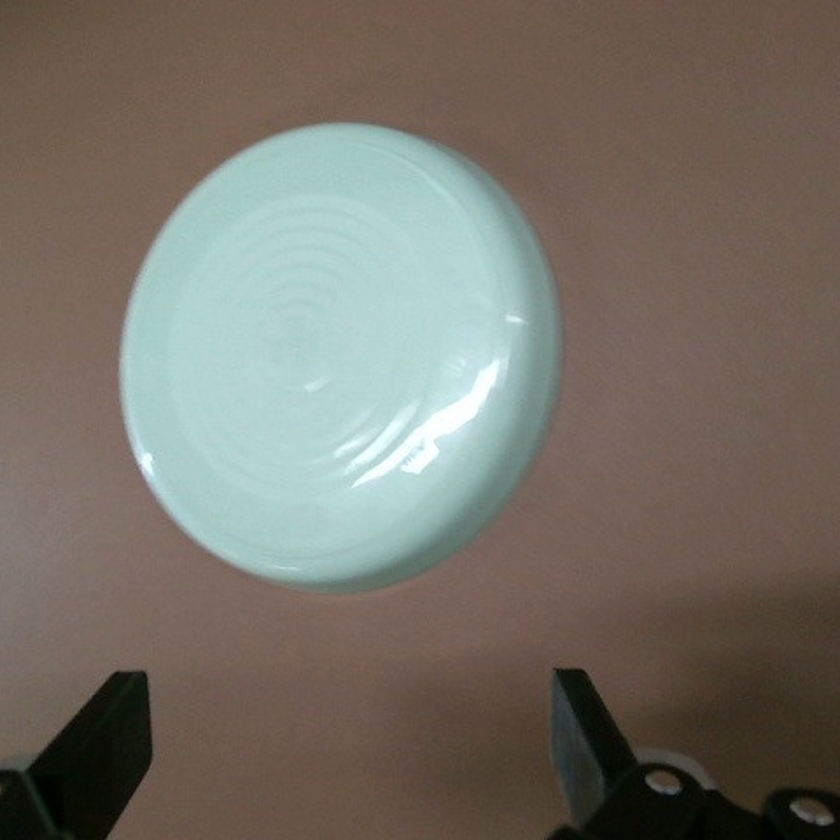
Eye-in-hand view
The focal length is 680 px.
Measured at the fingertips, my distance to the plate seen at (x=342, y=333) is 0.112 m.
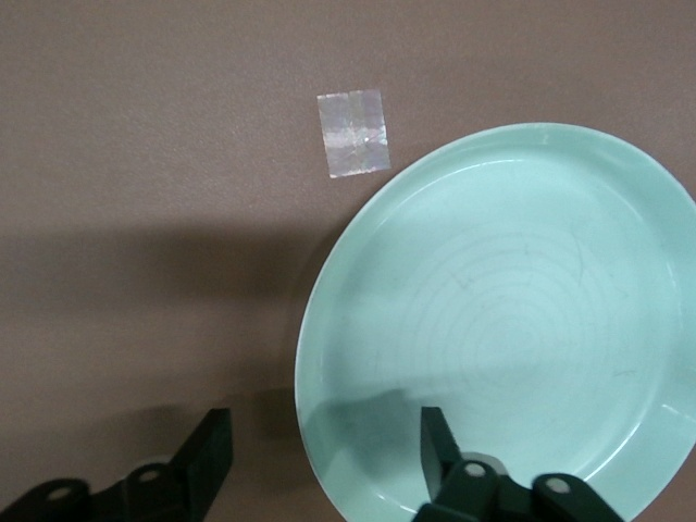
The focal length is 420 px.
Measured at the fingertips, my distance to the plate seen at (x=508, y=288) is 0.091 m.
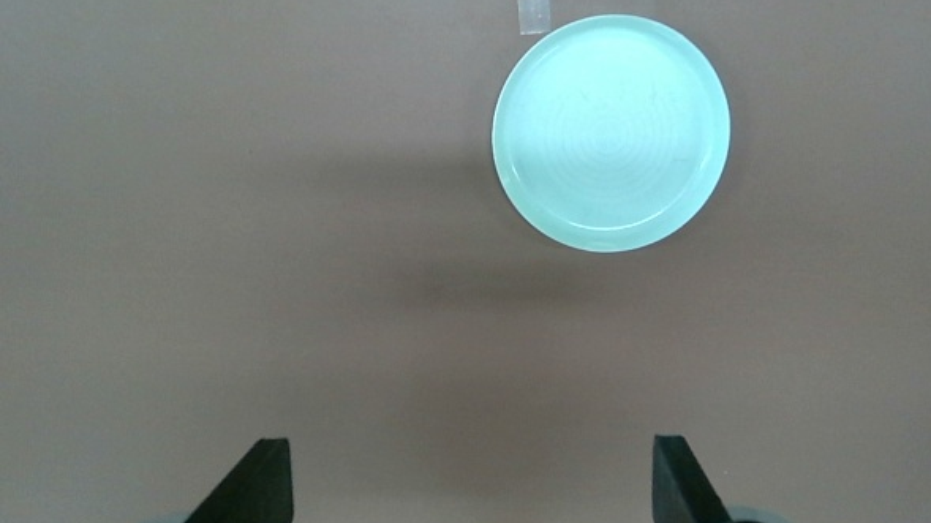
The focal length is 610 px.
Measured at the fingertips, my distance to the plate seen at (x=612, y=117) is 0.361 m.
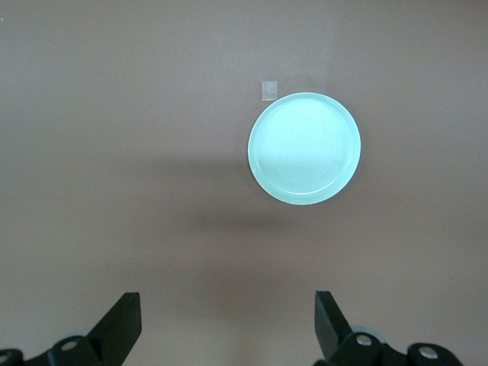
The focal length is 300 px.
Measured at the fingertips, my distance to the plate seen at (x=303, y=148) is 0.371 m.
